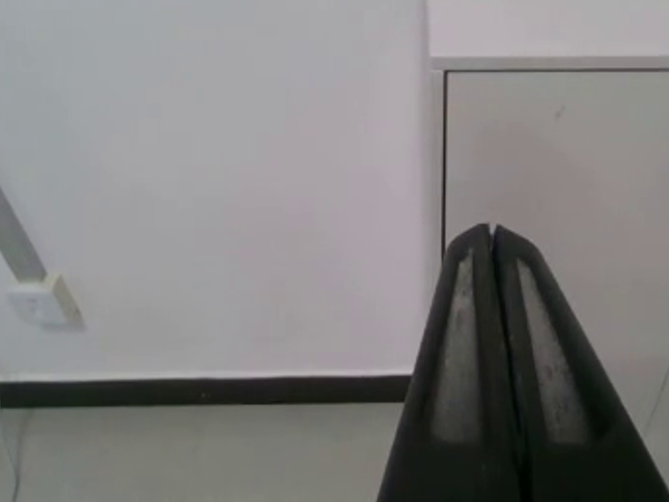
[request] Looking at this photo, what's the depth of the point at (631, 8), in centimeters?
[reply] I'd estimate 48.3 cm.
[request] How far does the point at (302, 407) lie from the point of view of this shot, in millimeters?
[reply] Around 1149 mm.
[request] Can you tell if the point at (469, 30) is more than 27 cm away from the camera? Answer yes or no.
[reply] Yes
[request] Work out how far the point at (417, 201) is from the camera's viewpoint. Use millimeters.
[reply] Roughly 855 mm from the viewpoint.
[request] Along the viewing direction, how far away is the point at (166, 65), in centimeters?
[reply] I'd estimate 77.6 cm.
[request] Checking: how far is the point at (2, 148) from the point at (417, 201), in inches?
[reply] Around 20.5 in, point to point.
